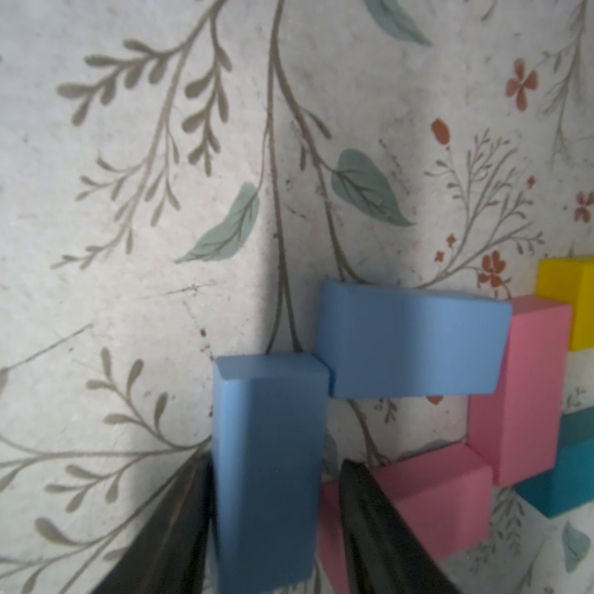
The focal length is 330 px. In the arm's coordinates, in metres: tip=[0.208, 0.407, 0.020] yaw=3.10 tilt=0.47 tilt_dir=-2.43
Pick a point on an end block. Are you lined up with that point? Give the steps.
End block: at (270, 406)
Spot straight below the gripper: (282, 480)
Gap right in the image ≈ -0.006 m
Gap up in the image ≈ 0.027 m
Image right, in the arm's axes = (cos(yaw), sin(yaw)) = (cos(3.10), sin(3.10)) = (-0.999, 0.042)
Image up, in the arm's axes = (-sin(yaw), cos(yaw)) = (-0.042, -0.999)
Move = gap right × image right + gap up × image up = -0.006 × (-0.999, 0.042) + 0.027 × (-0.042, -0.999) = (0.005, -0.027) m
New position = tip + move = (0.208, 0.407) + (0.005, -0.027) = (0.213, 0.380) m
Length of the move = √(0.005² + (-0.027)²) = 0.027 m
Lined up (within 0.02 m)? 0.027 ≥ 0.02, so no
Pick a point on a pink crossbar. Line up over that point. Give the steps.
Pink crossbar: at (522, 422)
Spot straight below the gripper: (282, 480)
Gap right in the image ≈ 0.088 m
Gap up in the image ≈ 0.005 m
Image right, in the arm's axes = (cos(yaw), sin(yaw)) = (cos(3.10), sin(3.10)) = (-0.999, 0.042)
Image up, in the arm's axes = (-sin(yaw), cos(yaw)) = (-0.042, -0.999)
Move = gap right × image right + gap up × image up = 0.088 × (-0.999, 0.042) + 0.005 × (-0.042, -0.999) = (-0.088, -0.001) m
New position = tip + move = (0.208, 0.407) + (-0.088, -0.001) = (0.120, 0.406) m
Length of the move = √((-0.088)² + (-0.001)²) = 0.088 m
Lined up to begin with (within 0.02 m)? 0.088 ≥ 0.02, so no
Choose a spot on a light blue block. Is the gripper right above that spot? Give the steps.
Light blue block: at (411, 345)
Spot straight below the gripper: (282, 480)
Gap right in the image ≈ 0.037 m
Gap up in the image ≈ 0.037 m
Image right, in the arm's axes = (cos(yaw), sin(yaw)) = (cos(3.10), sin(3.10)) = (-0.999, 0.042)
Image up, in the arm's axes = (-sin(yaw), cos(yaw)) = (-0.042, -0.999)
Move = gap right × image right + gap up × image up = 0.037 × (-0.999, 0.042) + 0.037 × (-0.042, -0.999) = (-0.039, -0.035) m
New position = tip + move = (0.208, 0.407) + (-0.039, -0.035) = (0.169, 0.372) m
Length of the move = √((-0.039)² + (-0.035)²) = 0.052 m
Lined up (within 0.02 m)? 0.052 ≥ 0.02, so no
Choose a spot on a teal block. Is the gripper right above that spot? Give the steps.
Teal block: at (590, 464)
Spot straight below the gripper: (282, 480)
Gap right in the image ≈ 0.133 m
Gap up in the image ≈ -0.020 m (measured in the arm's xy plane; from this camera angle, the point appears above the landing spot)
Image right, in the arm's axes = (cos(yaw), sin(yaw)) = (cos(3.10), sin(3.10)) = (-0.999, 0.042)
Image up, in the arm's axes = (-sin(yaw), cos(yaw)) = (-0.042, -0.999)
Move = gap right × image right + gap up × image up = 0.133 × (-0.999, 0.042) + (-0.020) × (-0.042, -0.999) = (-0.132, 0.026) m
New position = tip + move = (0.208, 0.407) + (-0.132, 0.026) = (0.076, 0.433) m
Length of the move = √((-0.132)² + 0.026²) = 0.135 m
Lined up (within 0.02 m)? 0.135 ≥ 0.02, so no
